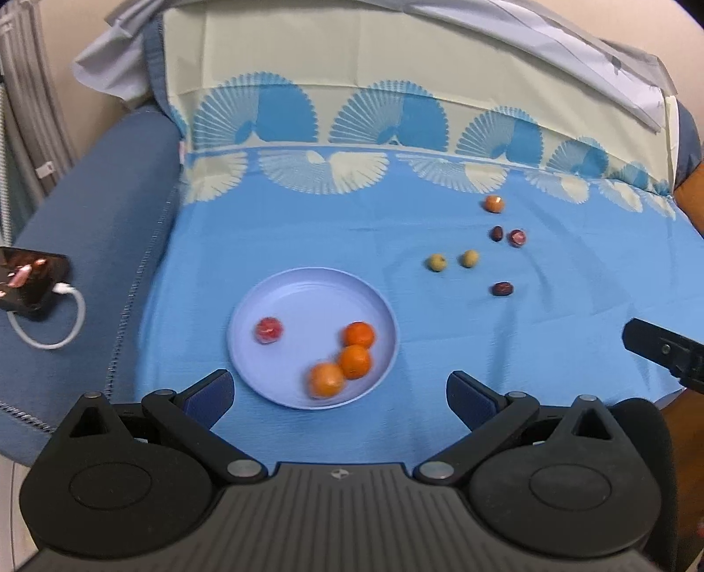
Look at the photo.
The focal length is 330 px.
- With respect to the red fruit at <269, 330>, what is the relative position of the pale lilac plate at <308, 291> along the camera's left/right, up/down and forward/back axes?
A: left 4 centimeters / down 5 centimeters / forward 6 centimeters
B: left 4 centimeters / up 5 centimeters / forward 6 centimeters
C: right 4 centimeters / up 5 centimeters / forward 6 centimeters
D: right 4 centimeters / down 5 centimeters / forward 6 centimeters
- C
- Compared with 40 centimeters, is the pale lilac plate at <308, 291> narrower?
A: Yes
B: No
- A
